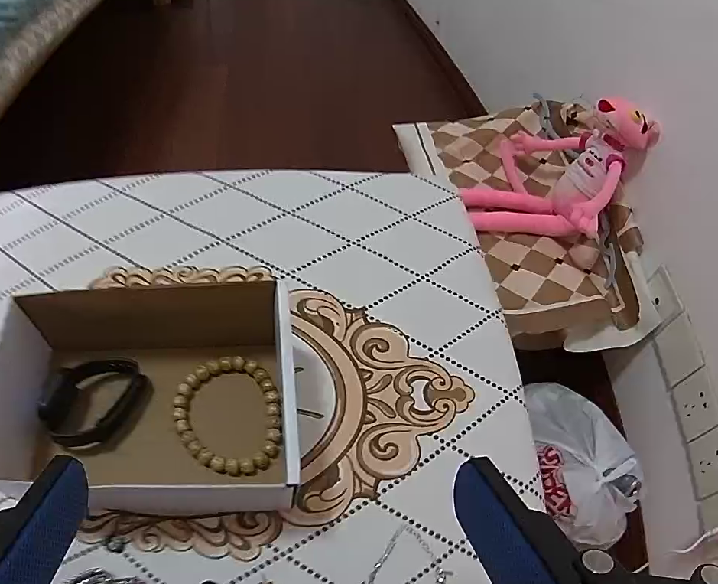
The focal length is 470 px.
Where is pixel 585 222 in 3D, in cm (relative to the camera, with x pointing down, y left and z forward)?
(-10.5, -33.7, 63.5)

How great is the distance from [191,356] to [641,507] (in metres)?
0.761

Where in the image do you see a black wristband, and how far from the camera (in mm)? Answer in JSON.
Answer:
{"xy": [94, 403], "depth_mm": 273}

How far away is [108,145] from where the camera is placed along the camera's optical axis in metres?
1.120

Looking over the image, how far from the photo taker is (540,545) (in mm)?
76

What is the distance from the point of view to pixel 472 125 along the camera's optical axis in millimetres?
883

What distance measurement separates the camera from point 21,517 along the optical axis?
6.7 cm

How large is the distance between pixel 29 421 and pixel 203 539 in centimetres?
13.9

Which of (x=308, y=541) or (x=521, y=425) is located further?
(x=521, y=425)

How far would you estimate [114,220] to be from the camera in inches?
14.73

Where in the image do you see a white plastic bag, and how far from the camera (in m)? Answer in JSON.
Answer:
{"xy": [579, 468], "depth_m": 0.569}

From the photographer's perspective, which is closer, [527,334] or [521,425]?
[521,425]

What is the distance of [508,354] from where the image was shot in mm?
345

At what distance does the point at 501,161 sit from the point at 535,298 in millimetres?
291

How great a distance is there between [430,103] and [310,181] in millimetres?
1135

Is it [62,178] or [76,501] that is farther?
[62,178]

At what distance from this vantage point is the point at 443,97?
1448 mm

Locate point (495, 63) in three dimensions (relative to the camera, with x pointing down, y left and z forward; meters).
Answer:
(-0.628, -0.399, 1.163)

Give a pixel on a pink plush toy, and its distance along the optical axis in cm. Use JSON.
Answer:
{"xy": [572, 170], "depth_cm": 72.7}

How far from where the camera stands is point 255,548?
9.45 inches

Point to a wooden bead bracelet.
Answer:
[228,415]

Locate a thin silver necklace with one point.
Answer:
(400, 583)

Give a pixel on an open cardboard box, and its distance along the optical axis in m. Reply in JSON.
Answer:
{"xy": [6, 369], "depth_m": 0.222}
